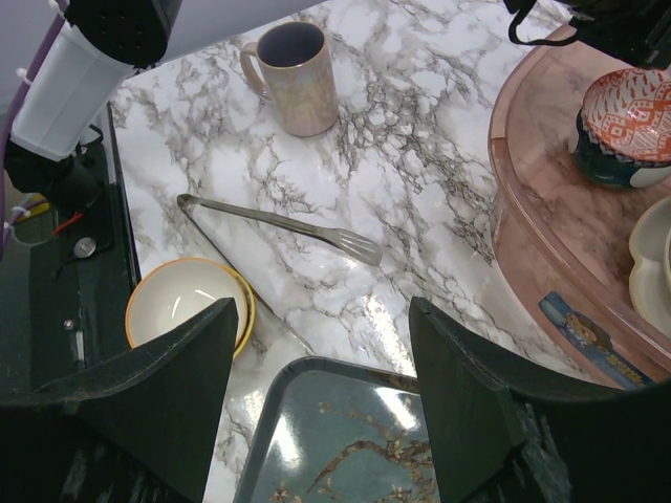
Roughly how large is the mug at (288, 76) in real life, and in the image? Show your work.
Physical span ~ 13.3 cm
Opposite edges: (278, 27), (301, 135)
Span in pixels = sqrt((301 - 278)**2 + (135 - 27)**2) = 110 px
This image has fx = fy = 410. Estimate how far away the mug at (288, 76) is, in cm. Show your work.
Depth = focal length * physical span / span in pixels = 410 * 13.3 / 110 = 49.6 cm
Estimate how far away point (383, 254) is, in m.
0.470
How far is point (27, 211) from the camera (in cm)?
57.3
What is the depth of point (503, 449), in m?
0.065
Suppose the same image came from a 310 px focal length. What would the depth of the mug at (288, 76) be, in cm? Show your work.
Depth = focal length * physical span / span in pixels = 310 * 13.3 / 110 = 37.5 cm
